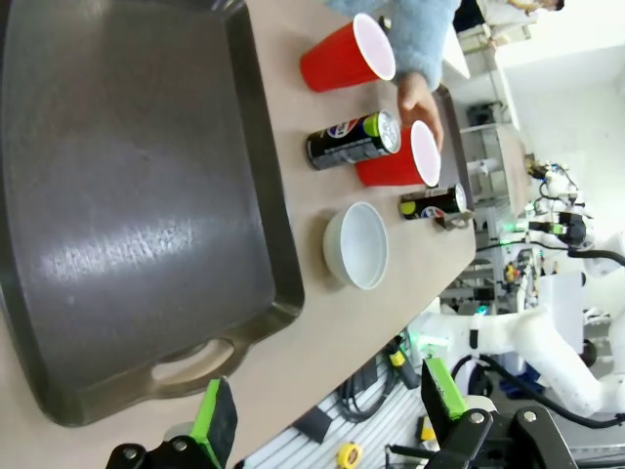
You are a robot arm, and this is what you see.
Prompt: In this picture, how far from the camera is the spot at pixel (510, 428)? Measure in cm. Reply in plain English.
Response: The spot at pixel (510, 428) sits 8.3 cm from the camera.

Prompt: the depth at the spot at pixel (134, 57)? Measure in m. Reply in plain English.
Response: The spot at pixel (134, 57) is at a depth of 0.272 m.

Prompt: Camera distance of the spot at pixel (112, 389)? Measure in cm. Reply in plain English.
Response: The estimated depth of the spot at pixel (112, 389) from the camera is 24.9 cm.

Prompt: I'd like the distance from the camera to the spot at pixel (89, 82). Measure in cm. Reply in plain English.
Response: The z-distance from the camera to the spot at pixel (89, 82) is 24.3 cm.

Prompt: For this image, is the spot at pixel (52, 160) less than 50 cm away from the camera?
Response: Yes

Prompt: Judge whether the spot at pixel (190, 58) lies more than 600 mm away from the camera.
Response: No

